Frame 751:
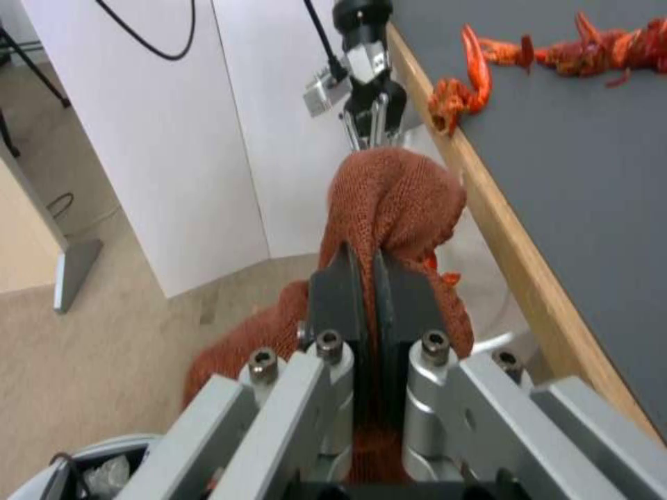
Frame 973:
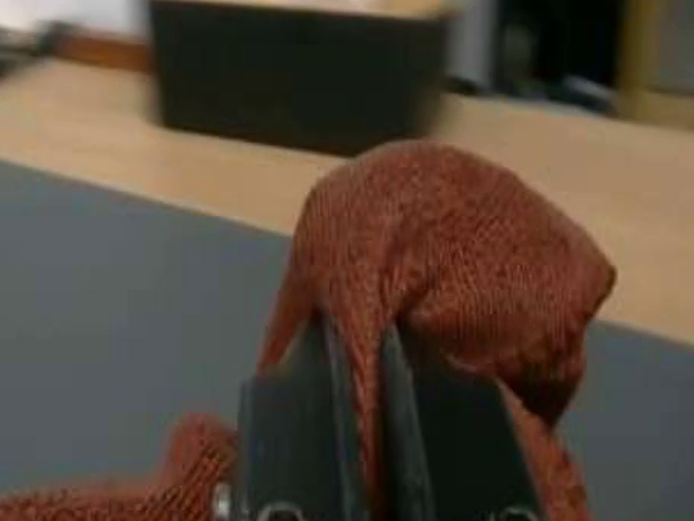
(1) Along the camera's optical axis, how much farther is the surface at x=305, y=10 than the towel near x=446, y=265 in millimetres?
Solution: The surface at x=305, y=10 is farther by 396 mm.
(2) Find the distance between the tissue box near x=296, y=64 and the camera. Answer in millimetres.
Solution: Its depth is about 550 mm.
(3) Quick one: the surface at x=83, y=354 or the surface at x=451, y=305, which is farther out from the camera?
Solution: The surface at x=83, y=354 is the more distant one.
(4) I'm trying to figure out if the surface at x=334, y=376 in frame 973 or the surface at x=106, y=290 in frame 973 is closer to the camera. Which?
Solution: I'd say the surface at x=334, y=376 in frame 973.
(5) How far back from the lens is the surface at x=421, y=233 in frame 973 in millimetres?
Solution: It's roughly 136 mm from the lens.
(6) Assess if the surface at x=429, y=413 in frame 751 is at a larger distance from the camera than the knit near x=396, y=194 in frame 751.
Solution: No
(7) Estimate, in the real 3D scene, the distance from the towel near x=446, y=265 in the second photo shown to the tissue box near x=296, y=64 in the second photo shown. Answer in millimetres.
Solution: Roughly 432 mm.
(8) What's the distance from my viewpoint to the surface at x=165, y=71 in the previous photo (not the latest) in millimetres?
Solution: It's about 899 mm away.
